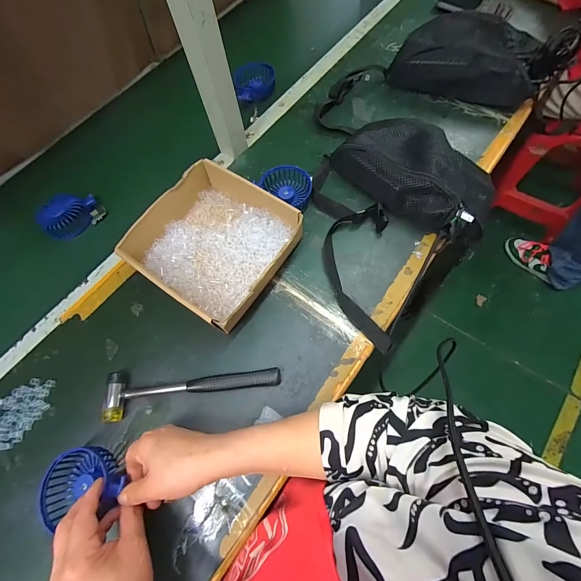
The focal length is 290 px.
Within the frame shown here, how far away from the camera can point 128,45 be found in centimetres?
63.0

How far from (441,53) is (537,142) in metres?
0.623

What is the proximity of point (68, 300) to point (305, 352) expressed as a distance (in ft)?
1.255

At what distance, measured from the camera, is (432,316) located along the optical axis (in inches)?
43.64

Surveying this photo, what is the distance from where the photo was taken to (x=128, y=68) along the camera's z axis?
67.2 cm

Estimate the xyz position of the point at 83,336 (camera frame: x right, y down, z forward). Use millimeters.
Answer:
(-309, 68, 438)

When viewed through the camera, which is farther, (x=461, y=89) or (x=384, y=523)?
(x=461, y=89)

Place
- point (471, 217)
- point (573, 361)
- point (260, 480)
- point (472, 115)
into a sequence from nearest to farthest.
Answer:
point (260, 480) → point (471, 217) → point (472, 115) → point (573, 361)

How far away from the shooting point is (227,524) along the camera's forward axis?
349 millimetres

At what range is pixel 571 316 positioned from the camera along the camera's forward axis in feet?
3.471

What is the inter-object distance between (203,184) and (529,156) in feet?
3.482

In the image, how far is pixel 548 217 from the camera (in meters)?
1.074

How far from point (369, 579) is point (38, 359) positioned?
498 millimetres

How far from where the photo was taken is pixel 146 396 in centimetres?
40.5

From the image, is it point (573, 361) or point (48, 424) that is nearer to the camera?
point (48, 424)

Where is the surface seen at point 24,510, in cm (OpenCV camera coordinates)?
(-31.9, 26.4, 35.2)

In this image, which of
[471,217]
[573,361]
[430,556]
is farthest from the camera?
[573,361]

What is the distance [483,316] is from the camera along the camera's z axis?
3.576 feet

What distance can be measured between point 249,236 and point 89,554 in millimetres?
401

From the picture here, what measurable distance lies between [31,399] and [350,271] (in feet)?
1.608

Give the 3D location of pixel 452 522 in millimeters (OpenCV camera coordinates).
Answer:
(102, 146, 185)

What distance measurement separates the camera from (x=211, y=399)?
406mm

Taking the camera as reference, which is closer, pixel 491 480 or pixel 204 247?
pixel 491 480
